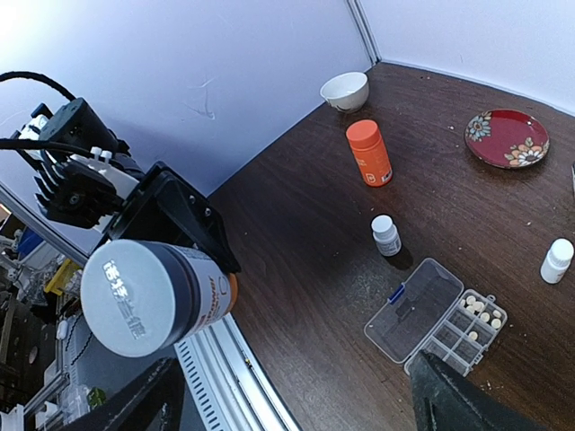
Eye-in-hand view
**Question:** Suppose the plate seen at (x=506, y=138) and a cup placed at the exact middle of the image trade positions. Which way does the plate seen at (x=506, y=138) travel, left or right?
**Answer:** left

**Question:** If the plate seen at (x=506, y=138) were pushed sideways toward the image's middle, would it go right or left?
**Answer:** left

